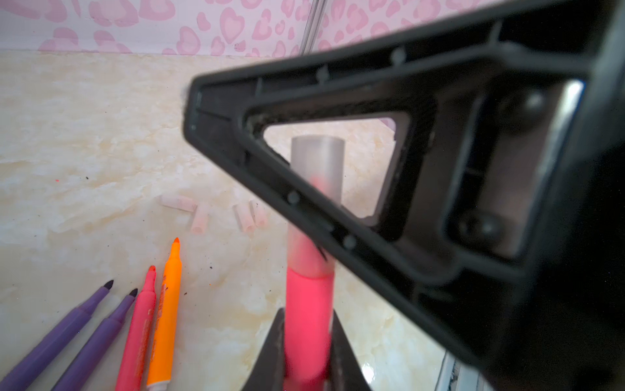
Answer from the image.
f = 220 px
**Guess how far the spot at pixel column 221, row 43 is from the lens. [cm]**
58.6 cm

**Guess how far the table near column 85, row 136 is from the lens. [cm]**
28.7 cm

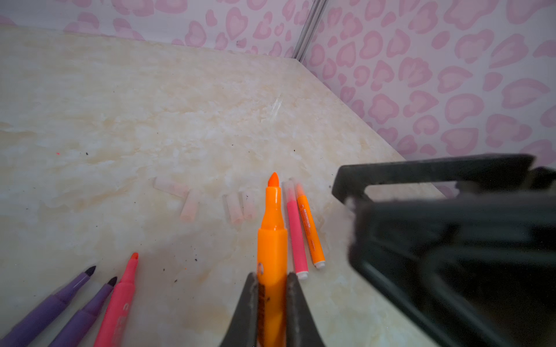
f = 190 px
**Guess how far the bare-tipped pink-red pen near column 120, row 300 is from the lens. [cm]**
15.6 cm

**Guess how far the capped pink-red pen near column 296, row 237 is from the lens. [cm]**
25.8 cm

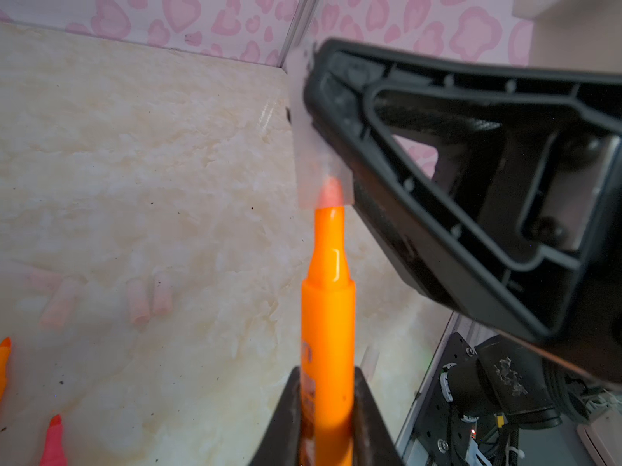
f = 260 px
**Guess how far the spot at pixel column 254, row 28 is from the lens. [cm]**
63.4 cm

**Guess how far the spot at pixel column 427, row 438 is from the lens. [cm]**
31.0 cm

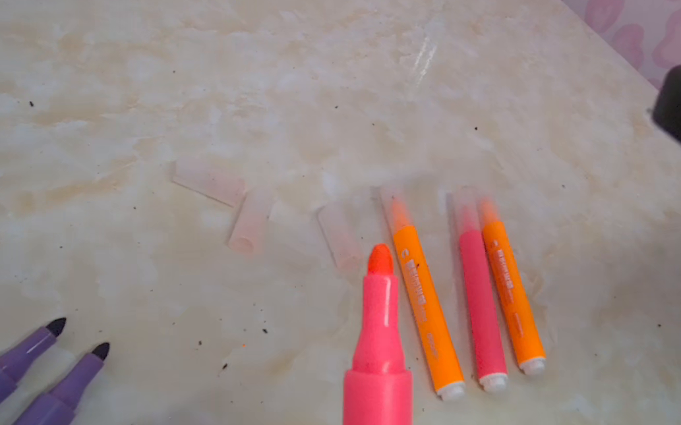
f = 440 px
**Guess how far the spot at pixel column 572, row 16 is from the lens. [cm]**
62.1 cm

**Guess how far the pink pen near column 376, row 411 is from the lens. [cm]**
7.9 cm

